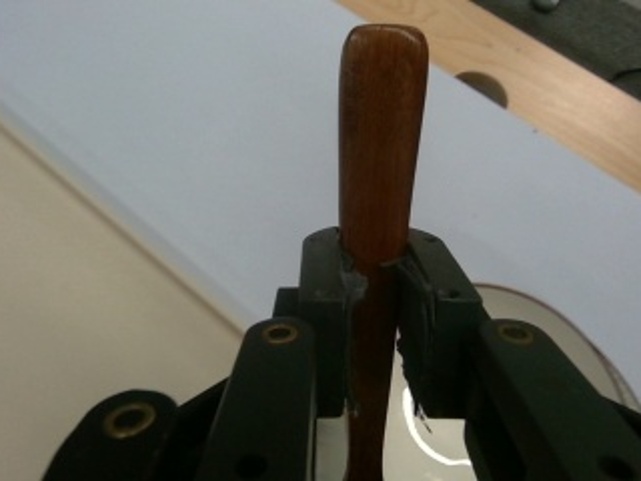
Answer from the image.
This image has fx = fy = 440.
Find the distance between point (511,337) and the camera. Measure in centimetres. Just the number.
7.2
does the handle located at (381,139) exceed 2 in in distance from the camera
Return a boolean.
True
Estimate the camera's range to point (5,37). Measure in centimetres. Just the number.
32.7
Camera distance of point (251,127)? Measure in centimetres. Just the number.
30.7
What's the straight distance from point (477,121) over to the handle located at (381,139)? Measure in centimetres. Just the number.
26.3
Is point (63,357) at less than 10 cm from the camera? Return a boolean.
False
